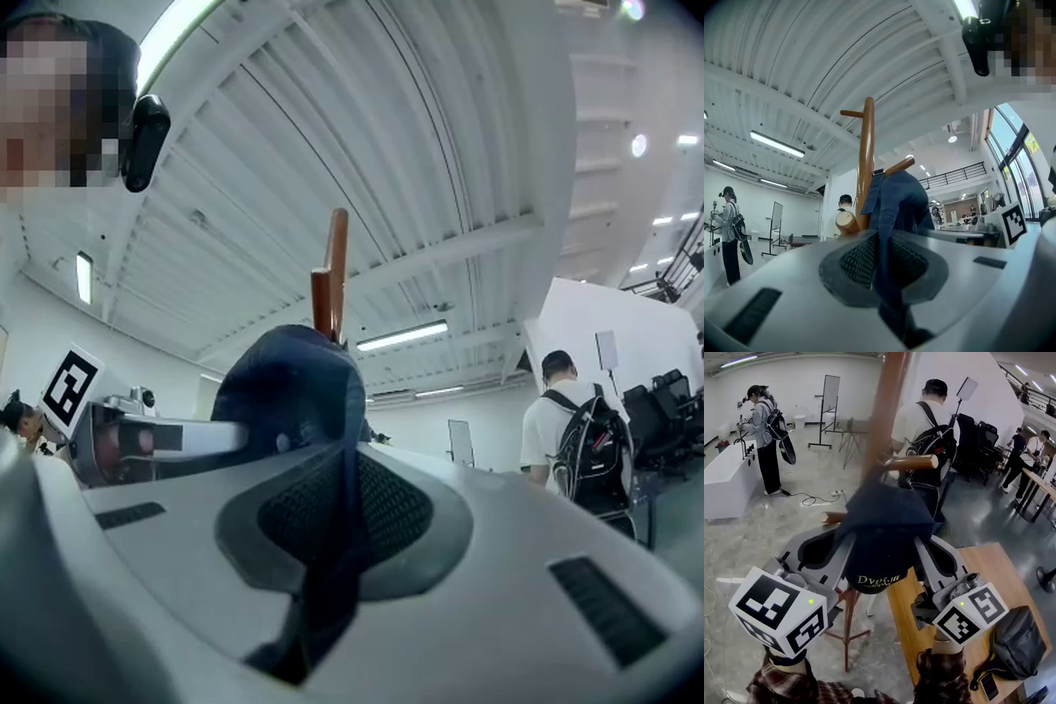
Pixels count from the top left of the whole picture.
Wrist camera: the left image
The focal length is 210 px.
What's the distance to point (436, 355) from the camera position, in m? 4.003 m
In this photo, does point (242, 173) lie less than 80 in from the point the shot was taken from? yes
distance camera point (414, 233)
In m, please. 1.643 m
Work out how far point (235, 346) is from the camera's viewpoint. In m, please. 3.189 m
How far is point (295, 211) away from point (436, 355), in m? 3.549 m
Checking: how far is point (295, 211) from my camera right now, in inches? 57.6 in
